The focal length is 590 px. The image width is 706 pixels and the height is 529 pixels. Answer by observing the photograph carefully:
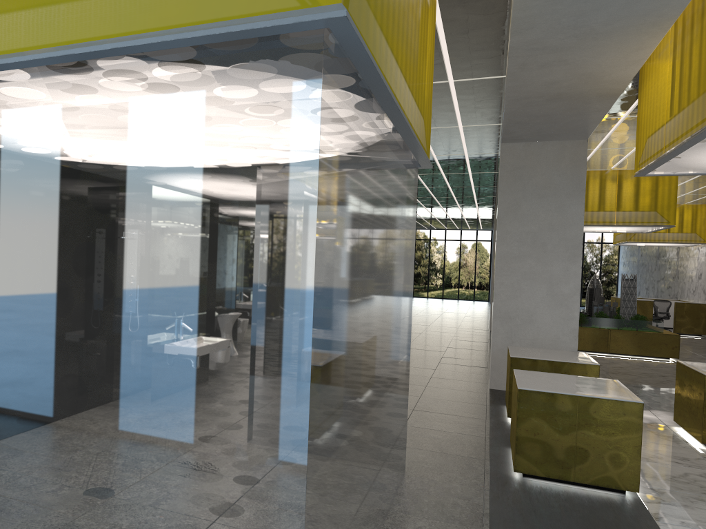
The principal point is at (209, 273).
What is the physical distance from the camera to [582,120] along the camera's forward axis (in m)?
10.6

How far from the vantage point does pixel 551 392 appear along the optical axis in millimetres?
7128

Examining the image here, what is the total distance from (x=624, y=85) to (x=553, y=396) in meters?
4.84

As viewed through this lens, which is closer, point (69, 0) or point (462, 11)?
point (69, 0)

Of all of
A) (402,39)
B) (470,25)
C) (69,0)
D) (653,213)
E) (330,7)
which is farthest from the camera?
(653,213)

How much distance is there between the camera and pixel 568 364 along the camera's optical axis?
9.62 meters

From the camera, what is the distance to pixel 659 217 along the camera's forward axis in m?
18.0

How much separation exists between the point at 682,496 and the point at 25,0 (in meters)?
8.68

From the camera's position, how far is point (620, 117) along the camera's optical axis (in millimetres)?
12332

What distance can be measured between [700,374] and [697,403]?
0.46 m

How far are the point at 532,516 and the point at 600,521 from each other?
0.69 metres

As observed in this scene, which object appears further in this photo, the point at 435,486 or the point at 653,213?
the point at 653,213

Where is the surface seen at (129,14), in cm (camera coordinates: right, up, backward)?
(-49, 158, -359)

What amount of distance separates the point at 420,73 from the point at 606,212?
16058 mm

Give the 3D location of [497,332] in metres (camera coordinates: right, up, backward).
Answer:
(6.26, -1.29, -12.83)

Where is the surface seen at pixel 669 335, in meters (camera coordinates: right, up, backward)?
(14.18, -1.93, -18.16)

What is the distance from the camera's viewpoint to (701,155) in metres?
7.43

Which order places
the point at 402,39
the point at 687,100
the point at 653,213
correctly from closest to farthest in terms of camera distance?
the point at 402,39 → the point at 687,100 → the point at 653,213

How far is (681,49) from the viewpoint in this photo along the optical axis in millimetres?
7009

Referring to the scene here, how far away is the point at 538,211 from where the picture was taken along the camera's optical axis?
12.5 meters

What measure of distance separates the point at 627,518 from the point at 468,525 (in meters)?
1.88

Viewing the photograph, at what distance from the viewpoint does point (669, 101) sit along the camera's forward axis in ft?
24.2

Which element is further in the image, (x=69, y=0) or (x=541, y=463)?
(x=541, y=463)
